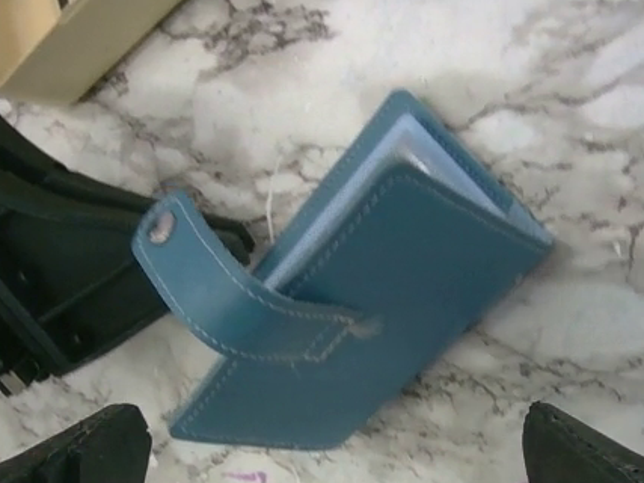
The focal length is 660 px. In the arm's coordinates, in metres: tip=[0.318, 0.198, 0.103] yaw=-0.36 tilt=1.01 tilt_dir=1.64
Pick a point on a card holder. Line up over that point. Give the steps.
Card holder: pixel (410, 240)
Where the gripper would land: (486, 390)
Gap right in the image ≈ 0.004 m
Gap up in the image ≈ 0.044 m
Image right, in the arm's axes = (cos(yaw), sin(yaw)) = (cos(-0.36), sin(-0.36)) = (0.936, -0.352)
Image up, in the arm's axes = (-sin(yaw), cos(yaw)) = (0.352, 0.936)
Move = gap right · image right + gap up · image up = 0.004 · (0.936, -0.352) + 0.044 · (0.352, 0.936) = (0.019, 0.040) m
Target = tip + move = (0.318, 0.198) + (0.019, 0.040) = (0.337, 0.238) m
Distance to move = √(0.019² + 0.040²) = 0.044 m
Lined up to begin with (within 0.02 m)? 0.044 ≥ 0.02, so no
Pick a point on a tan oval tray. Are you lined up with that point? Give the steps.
Tan oval tray: pixel (95, 14)
Where the gripper would land: (486, 390)
Gap right in the image ≈ -0.154 m
Gap up in the image ≈ 0.157 m
Image right, in the arm's axes = (cos(yaw), sin(yaw)) = (cos(-0.36), sin(-0.36)) = (0.936, -0.352)
Image up, in the arm's axes = (-sin(yaw), cos(yaw)) = (0.352, 0.936)
Move = gap right · image right + gap up · image up = -0.154 · (0.936, -0.352) + 0.157 · (0.352, 0.936) = (-0.089, 0.201) m
Target = tip + move = (0.318, 0.198) + (-0.089, 0.201) = (0.229, 0.399) m
Distance to move = √((-0.089)² + 0.201²) = 0.220 m
Lined up (within 0.02 m)? 0.220 ≥ 0.02, so no
